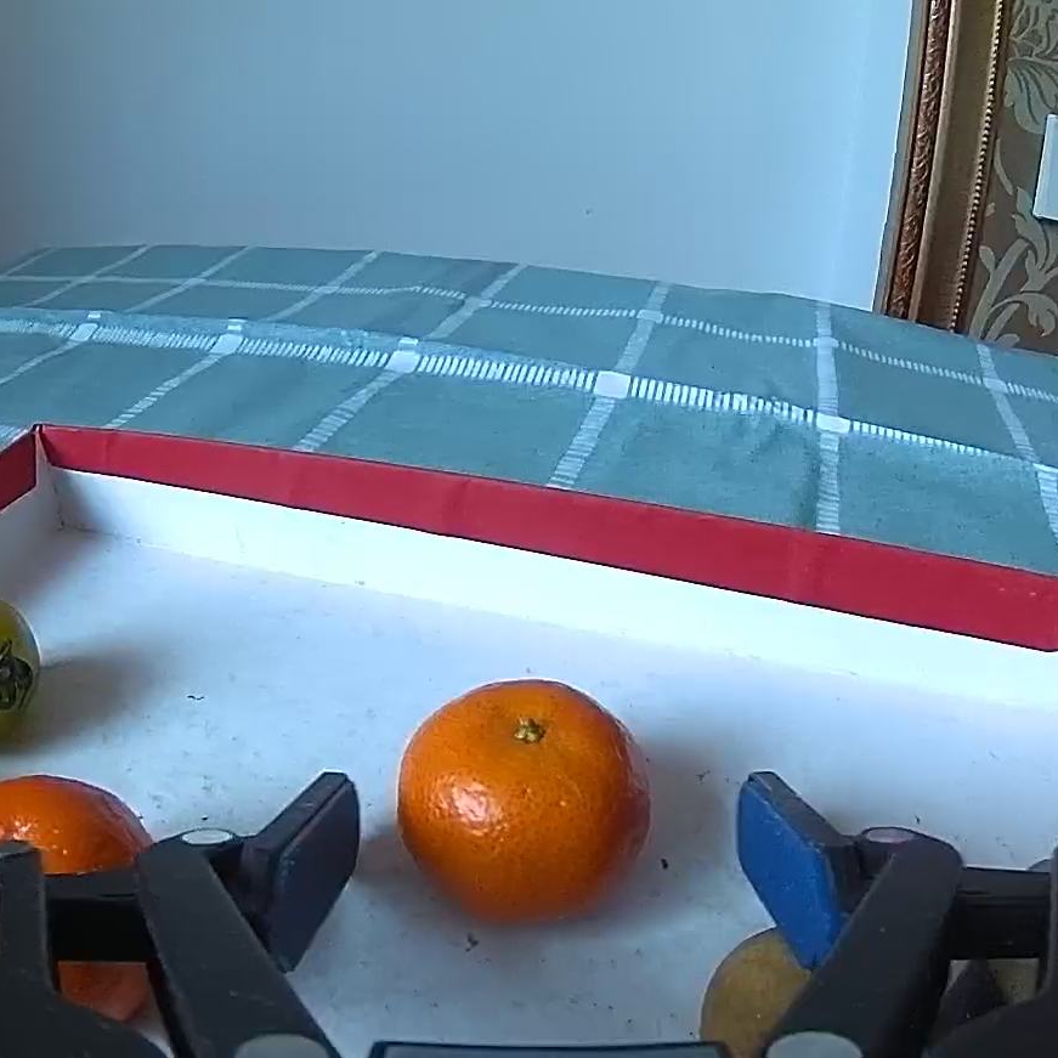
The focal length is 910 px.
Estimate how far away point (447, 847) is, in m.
0.145
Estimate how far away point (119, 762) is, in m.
0.179
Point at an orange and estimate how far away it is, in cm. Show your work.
Location: (521, 786)
Opposite edges: (399, 811), (647, 790)
Span in pixels = √((647 − 399)² + (811 − 790)²) = 249 px
Actual span ≈ 4.2 cm
Depth = focal length × actual span ÷ span in pixels = 910 × 4.2 ÷ 249 = 15.3 cm
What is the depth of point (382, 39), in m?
0.638
